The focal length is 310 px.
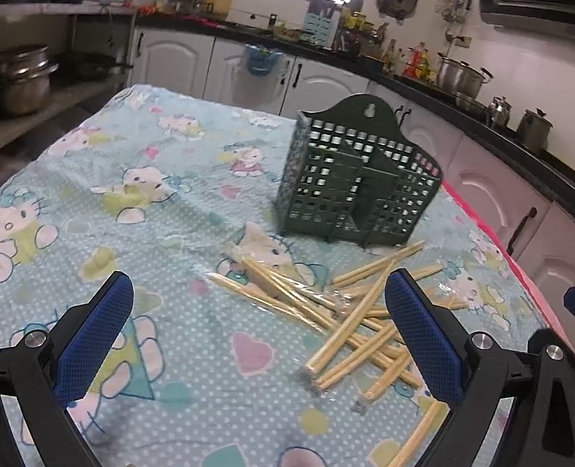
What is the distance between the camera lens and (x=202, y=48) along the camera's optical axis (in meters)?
1.227

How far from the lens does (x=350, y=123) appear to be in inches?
13.47

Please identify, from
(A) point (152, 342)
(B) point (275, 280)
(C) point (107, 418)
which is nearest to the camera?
(C) point (107, 418)

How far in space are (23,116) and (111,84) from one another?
564mm

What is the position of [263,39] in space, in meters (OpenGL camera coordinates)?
(-0.096, 0.906, -1.236)

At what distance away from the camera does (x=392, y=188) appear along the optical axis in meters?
0.322

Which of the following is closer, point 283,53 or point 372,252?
point 372,252

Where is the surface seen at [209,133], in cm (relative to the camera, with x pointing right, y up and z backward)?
(-13.4, 17.1, -50.0)

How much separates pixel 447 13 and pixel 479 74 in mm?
866

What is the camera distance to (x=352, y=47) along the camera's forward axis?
5.424 ft

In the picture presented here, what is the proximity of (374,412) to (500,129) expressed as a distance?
1232mm

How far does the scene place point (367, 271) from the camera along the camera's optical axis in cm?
31.8

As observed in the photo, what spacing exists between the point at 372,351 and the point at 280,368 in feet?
0.249

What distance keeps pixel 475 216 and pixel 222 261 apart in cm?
54.7

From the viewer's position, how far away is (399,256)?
1.184 feet

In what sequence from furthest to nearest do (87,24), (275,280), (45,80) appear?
(87,24) > (45,80) > (275,280)

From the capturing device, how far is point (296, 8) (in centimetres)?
157.0

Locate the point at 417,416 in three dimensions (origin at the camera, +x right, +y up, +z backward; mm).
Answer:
(104, -146, -196)

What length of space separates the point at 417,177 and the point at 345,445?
0.892ft

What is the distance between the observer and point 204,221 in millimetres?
305

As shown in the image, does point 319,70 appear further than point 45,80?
Yes

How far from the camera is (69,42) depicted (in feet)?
3.373

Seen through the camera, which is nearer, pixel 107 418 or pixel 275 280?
pixel 107 418
